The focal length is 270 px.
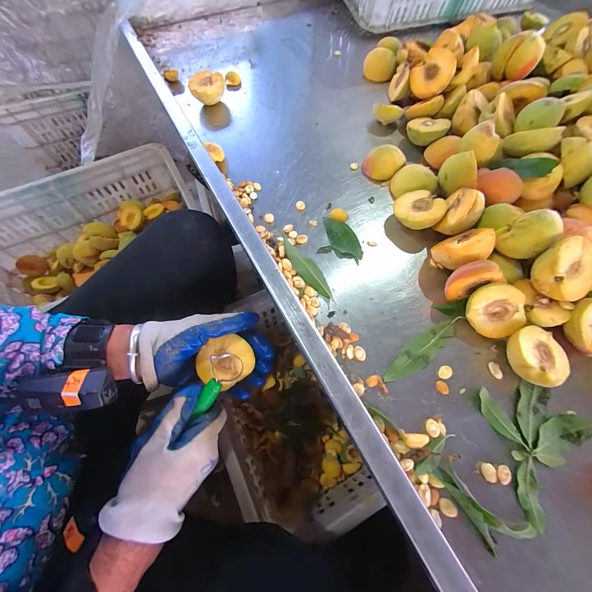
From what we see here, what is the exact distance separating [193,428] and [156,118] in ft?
2.71

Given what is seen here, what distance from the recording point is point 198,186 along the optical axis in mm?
603

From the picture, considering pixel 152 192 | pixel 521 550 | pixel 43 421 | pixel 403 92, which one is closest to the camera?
pixel 521 550

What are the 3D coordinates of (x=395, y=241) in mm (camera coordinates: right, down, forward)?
(140, -77, 373)

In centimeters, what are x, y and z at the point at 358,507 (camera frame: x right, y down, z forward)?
(8.2, 27.6, 34.6)

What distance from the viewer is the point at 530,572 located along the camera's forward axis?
22.0 cm

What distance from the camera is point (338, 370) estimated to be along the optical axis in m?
0.25

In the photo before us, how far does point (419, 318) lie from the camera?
31.8 cm

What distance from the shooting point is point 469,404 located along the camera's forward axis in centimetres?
27.6

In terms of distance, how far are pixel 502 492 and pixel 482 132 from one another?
1.414ft

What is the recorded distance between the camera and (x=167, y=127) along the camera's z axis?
0.75 m

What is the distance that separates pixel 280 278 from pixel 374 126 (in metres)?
0.42

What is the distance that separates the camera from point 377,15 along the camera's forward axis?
64.2cm

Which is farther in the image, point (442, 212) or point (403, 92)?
point (403, 92)

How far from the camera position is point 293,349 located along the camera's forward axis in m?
0.58

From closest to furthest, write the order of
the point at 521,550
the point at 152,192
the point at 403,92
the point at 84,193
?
the point at 521,550 < the point at 403,92 < the point at 84,193 < the point at 152,192

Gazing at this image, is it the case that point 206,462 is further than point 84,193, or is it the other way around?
point 84,193

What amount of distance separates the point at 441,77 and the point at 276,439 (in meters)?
0.70

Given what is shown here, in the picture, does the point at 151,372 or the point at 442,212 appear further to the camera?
the point at 442,212

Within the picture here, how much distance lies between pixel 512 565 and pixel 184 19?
1.12 meters

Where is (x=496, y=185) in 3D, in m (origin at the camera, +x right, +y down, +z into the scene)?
(0.268, -0.147, 0.354)

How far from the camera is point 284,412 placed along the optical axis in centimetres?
50.7

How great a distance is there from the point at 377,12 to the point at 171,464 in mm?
972
